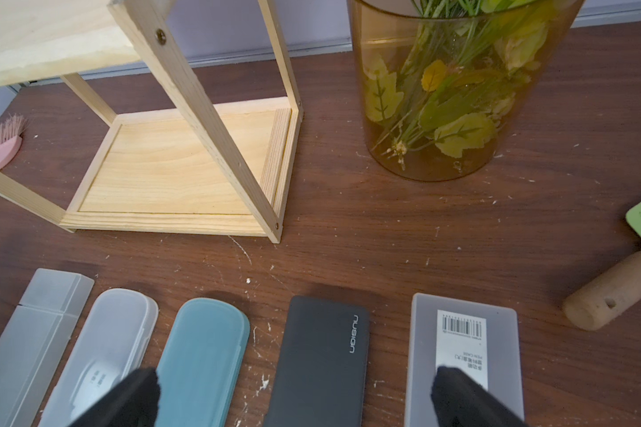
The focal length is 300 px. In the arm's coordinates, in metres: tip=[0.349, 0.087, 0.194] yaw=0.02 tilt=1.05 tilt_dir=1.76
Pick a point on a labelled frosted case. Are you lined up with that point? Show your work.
Labelled frosted case: at (109, 349)
Spot straight below the gripper: (338, 406)
Error right in the image ≈ -0.234 m
Error up in the image ≈ 0.047 m
Image right, in the arm's axes = (cos(yaw), sin(yaw)) = (cos(0.02), sin(0.02)) = (1.000, 0.020)
Image up, in the arm's axes = (-sin(yaw), cos(yaw)) = (-0.020, 1.000)
Move = error right * image right + error up * image up = -0.234 * (1.000, 0.020) + 0.047 * (-0.020, 1.000) = (-0.235, 0.042) m
Goal = tip + move = (0.349, 0.087) + (-0.235, 0.042) = (0.114, 0.129) m
Distance to move = sqrt((-0.235)^2 + 0.042^2) = 0.239 m
Lined up (within 0.02 m)? 0.239 >= 0.02, so no
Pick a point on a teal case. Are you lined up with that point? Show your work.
Teal case: at (209, 336)
Spot straight below the gripper: (338, 406)
Error right in the image ≈ -0.118 m
Error up in the image ≈ 0.053 m
Image right, in the arm's axes = (cos(yaw), sin(yaw)) = (cos(0.02), sin(0.02)) = (1.000, 0.020)
Image up, in the arm's axes = (-sin(yaw), cos(yaw)) = (-0.020, 1.000)
Move = error right * image right + error up * image up = -0.118 * (1.000, 0.020) + 0.053 * (-0.020, 1.000) = (-0.119, 0.051) m
Goal = tip + move = (0.349, 0.087) + (-0.119, 0.051) = (0.230, 0.138) m
Distance to move = sqrt((-0.119)^2 + 0.051^2) = 0.129 m
Lined up (within 0.02 m)? 0.129 >= 0.02, so no
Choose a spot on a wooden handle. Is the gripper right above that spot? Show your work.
Wooden handle: at (628, 288)
Spot straight below the gripper: (338, 406)
Error right in the image ≈ 0.205 m
Error up in the image ≈ 0.065 m
Image right, in the arm's axes = (cos(yaw), sin(yaw)) = (cos(0.02), sin(0.02)) = (1.000, 0.020)
Image up, in the arm's axes = (-sin(yaw), cos(yaw)) = (-0.020, 1.000)
Move = error right * image right + error up * image up = 0.205 * (1.000, 0.020) + 0.065 * (-0.020, 1.000) = (0.204, 0.069) m
Goal = tip + move = (0.349, 0.087) + (0.204, 0.069) = (0.553, 0.156) m
Distance to move = sqrt(0.204^2 + 0.069^2) = 0.215 m
Lined up (within 0.02 m)? 0.215 >= 0.02, so no
